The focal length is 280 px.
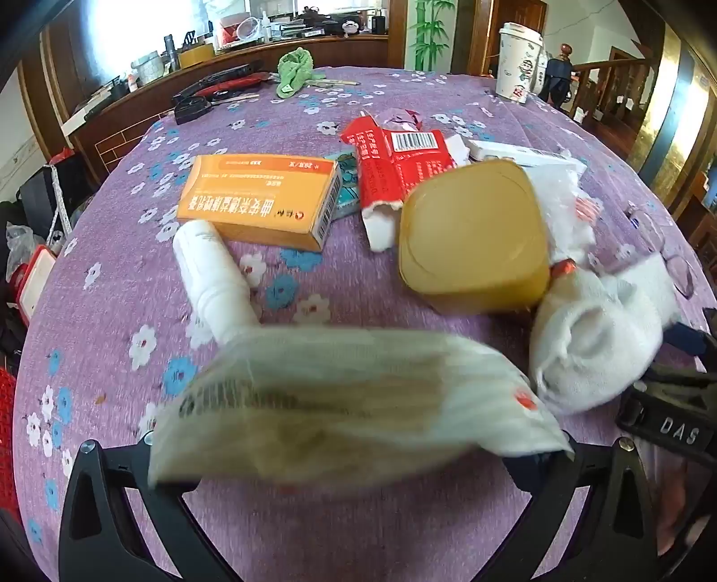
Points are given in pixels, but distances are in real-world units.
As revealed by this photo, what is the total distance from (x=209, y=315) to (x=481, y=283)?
0.11m

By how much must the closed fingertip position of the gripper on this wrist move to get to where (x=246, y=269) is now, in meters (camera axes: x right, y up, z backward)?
(-0.064, 0.051, -0.020)

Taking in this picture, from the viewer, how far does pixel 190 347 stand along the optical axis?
0.12 meters

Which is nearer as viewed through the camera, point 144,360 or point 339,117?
point 144,360

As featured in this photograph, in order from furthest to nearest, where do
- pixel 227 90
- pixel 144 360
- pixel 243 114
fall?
pixel 227 90
pixel 243 114
pixel 144 360

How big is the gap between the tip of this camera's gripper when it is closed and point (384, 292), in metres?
0.04

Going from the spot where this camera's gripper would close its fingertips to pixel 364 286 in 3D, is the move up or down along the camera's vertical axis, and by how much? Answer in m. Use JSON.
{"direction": "up", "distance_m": 0.041}

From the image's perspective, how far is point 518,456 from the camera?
0.06 metres

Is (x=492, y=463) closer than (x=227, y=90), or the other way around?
(x=492, y=463)

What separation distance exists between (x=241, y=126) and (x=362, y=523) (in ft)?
1.28

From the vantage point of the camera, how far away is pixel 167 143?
0.28 m

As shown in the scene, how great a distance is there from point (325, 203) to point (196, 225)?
2.90 inches

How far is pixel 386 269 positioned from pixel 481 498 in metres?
0.12

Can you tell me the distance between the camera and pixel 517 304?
0.10 metres

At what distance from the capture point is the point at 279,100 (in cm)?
33.3

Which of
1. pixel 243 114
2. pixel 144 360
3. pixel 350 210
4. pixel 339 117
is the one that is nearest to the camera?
pixel 144 360

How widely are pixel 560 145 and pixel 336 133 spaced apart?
1.056 feet

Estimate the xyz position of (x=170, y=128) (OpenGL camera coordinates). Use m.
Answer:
(-0.306, 0.278, -0.310)

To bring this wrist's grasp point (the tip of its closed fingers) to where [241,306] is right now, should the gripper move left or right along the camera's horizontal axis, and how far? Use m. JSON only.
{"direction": "left", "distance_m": 0.050}

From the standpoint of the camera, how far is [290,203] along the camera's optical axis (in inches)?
5.15

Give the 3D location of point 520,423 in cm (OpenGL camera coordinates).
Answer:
(5.0, -3.8, -6.7)

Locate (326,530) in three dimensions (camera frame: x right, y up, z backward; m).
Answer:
(-0.012, -0.092, -0.080)

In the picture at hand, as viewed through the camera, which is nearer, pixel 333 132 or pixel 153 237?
pixel 153 237

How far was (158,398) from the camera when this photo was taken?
0.11 m

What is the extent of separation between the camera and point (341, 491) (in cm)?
9.0

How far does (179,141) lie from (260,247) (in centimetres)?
28.7

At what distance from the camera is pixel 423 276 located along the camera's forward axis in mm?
111
